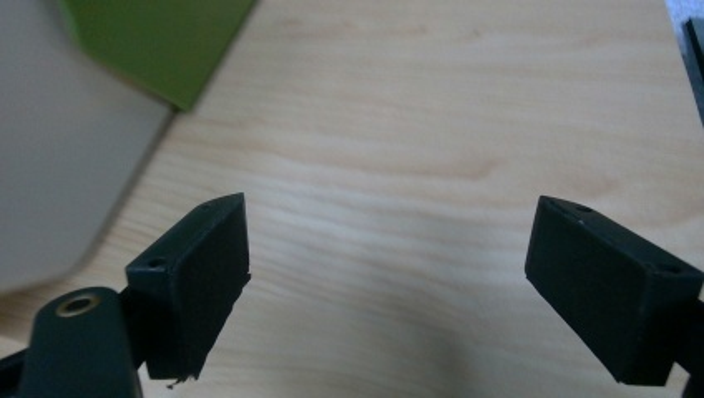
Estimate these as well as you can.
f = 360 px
Operator: At what distance from the camera does pixel (379, 262) appear, in centimeters? Reply in plain English.
Robot: Its depth is about 15.1 centimetres.
Operator: Is the white box wall at (58, 174) less than 20 centimetres out from the lens?
Robot: Yes.
Operator: I want the one farther from the camera, pixel (382, 166) or pixel (188, 327). Reply in plain English.
Robot: Pixel (382, 166), by depth.
Operator: What's the depth to pixel (274, 344), in centimeters? Reply in plain English.
Robot: Looks like 13.8 centimetres.
Operator: between pixel (420, 228) and pixel (271, 165) which is further from camera
Reply in plain English.
Robot: Pixel (271, 165) lies farther out.
Operator: Can you tell how far pixel (359, 307) is from the camera, in centimeters? Reply in plain English.
Robot: It's 14.3 centimetres away.
Operator: Between the white box wall at (58, 174) and pixel (420, 228), how far is it, in centimeters? Reply in plain English.
Robot: About 15.1 centimetres, straight-line.
